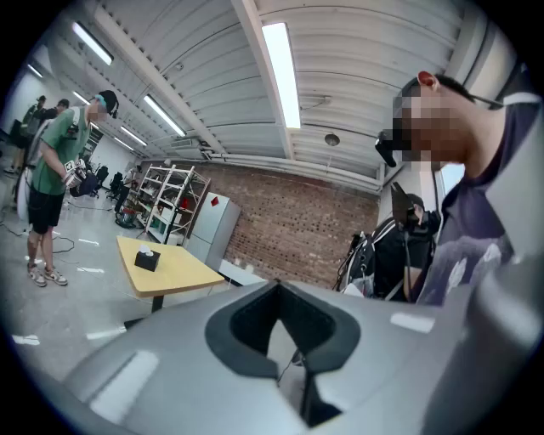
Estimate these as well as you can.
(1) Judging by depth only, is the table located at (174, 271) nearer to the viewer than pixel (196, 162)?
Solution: Yes.
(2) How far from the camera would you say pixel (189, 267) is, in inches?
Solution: Approximately 30.8 inches.
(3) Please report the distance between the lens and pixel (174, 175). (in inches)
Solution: It's 132.2 inches away.
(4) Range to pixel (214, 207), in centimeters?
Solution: Around 212.3 centimeters.
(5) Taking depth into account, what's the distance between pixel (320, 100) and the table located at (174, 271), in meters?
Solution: roughly 2.221 meters
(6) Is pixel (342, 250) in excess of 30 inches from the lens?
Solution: Yes.
